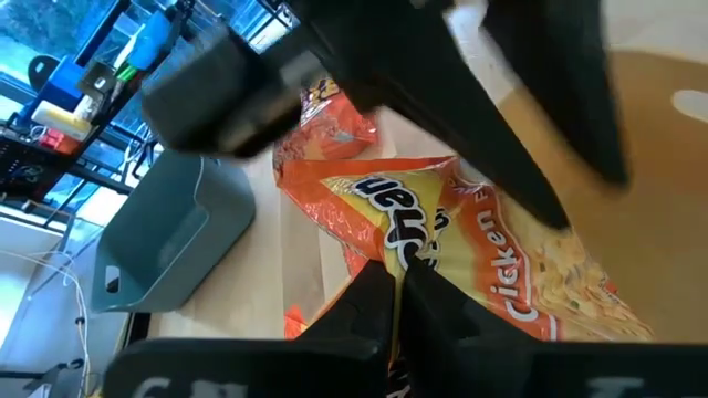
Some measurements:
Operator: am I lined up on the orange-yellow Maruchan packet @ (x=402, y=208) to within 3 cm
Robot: yep
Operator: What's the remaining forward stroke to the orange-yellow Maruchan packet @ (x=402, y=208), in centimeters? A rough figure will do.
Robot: roughly 1 cm
